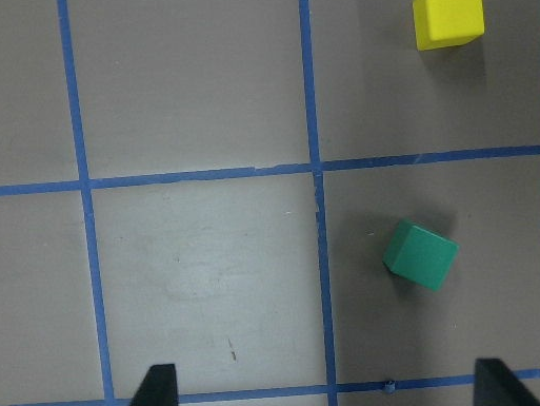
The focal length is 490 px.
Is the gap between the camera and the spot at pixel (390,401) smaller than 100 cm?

yes

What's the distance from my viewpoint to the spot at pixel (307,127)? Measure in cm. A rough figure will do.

approx. 49 cm

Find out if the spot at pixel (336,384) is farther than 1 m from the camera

no

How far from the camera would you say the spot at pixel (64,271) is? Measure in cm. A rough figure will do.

approx. 52 cm

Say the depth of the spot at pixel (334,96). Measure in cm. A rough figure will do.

approx. 49 cm

